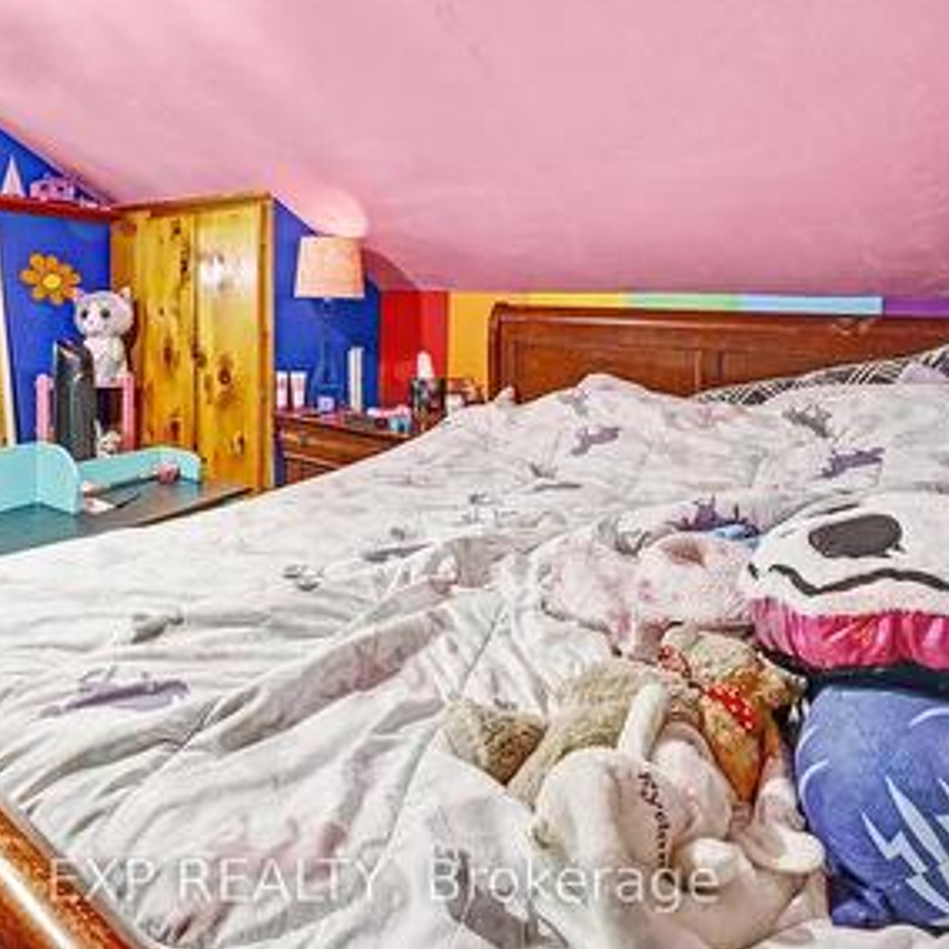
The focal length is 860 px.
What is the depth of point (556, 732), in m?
0.906
